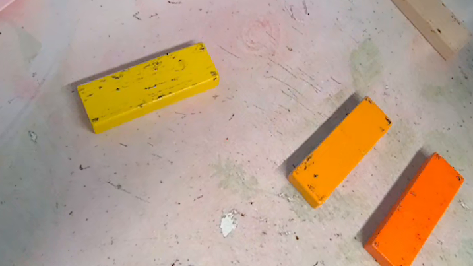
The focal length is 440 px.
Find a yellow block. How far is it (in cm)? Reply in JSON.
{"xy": [128, 94], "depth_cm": 29.3}
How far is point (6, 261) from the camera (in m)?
0.255
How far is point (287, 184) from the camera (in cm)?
31.1
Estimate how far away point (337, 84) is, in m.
0.348
